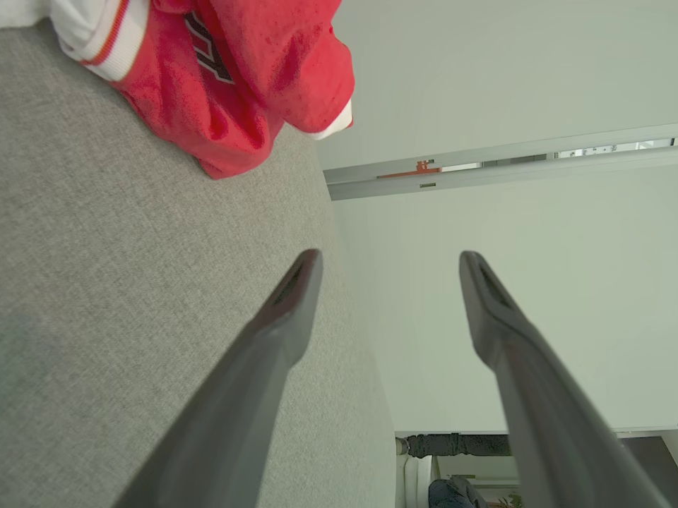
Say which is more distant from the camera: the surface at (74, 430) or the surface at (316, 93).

surface at (316, 93)

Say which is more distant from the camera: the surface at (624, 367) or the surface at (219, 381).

surface at (624, 367)

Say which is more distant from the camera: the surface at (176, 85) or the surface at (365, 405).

surface at (365, 405)

